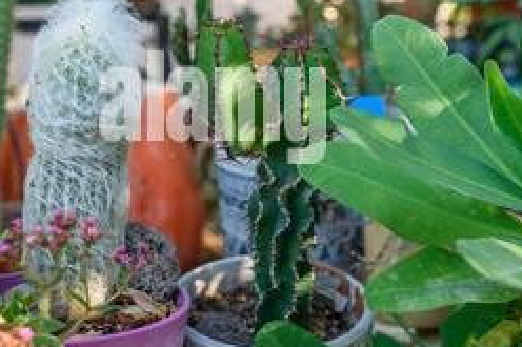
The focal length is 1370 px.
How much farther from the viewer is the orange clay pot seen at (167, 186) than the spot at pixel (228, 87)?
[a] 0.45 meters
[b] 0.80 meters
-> [a] 0.45 meters
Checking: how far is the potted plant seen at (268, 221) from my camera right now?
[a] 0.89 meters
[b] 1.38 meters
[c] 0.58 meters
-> [a] 0.89 meters
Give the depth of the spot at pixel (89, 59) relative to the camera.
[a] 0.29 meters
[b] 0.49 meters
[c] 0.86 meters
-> [c] 0.86 meters
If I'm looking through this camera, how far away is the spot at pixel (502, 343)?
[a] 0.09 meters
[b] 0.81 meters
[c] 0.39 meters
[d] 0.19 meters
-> [b] 0.81 meters
